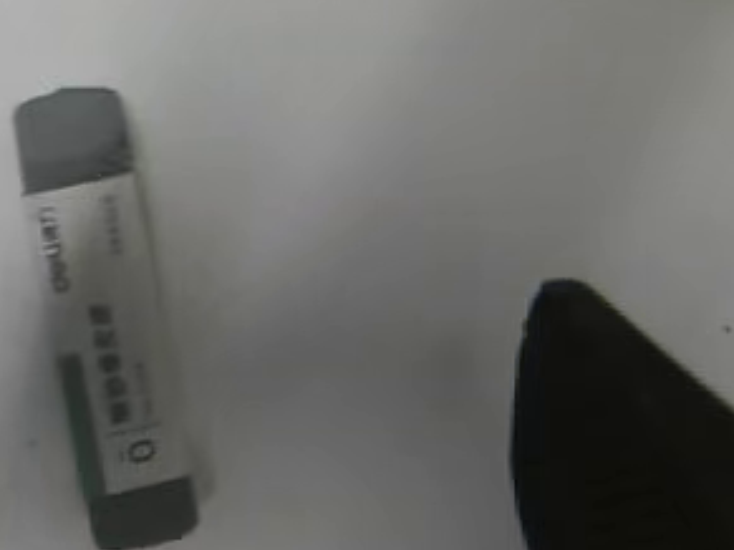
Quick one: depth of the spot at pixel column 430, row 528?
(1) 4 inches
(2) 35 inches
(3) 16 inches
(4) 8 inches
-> (4)
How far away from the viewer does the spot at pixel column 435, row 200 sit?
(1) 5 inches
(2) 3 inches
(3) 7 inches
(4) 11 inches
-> (3)
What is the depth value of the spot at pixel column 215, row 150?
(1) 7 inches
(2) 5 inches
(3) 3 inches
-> (1)
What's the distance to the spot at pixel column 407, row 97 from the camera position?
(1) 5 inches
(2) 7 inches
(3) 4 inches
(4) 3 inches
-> (2)
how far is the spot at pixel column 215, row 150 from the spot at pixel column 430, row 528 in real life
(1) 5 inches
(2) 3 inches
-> (2)
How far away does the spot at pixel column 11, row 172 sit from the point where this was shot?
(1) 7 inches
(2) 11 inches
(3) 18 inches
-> (1)
